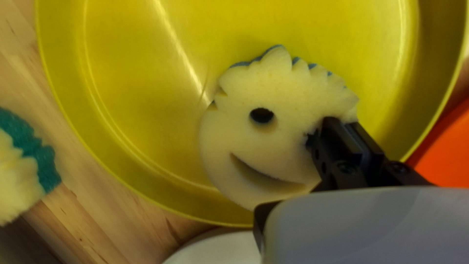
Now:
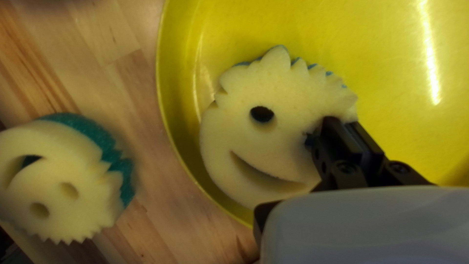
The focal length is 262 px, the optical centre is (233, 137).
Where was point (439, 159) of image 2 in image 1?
hidden
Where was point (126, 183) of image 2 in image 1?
[46, 169]
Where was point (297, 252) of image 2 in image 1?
on the gripper
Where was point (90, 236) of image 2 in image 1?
[12, 220]
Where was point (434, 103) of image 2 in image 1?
hidden
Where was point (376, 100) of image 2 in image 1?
hidden
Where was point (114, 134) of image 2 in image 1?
[32, 123]
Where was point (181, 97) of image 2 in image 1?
[78, 84]
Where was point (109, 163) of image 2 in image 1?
[23, 151]
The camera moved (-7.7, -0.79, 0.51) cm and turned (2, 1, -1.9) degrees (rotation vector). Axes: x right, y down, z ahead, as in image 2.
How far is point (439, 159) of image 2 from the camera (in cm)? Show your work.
Same point in image 1: hidden, so can't triangulate
Estimated depth ≈ 19.6 cm
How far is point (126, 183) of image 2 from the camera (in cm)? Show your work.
Same point in image 1: (46, 169)
Lens distortion: small
Corrected for the turn = (46, 169) rotated by (-2, -1, 1.9) degrees = (37, 172)
Shift in x = 37 - 126 = -89 px
Pixels from centre = 37 - 233 = -196 px
Depth = (focal length · move right - pixels from centre · move ahead) / shift = (262 · (-7.7) - (-196) · 0.51) / (-89) = (-2017.4 - (-99.96)) / (-89) = -1917.44 / (-89) = 21.5 cm
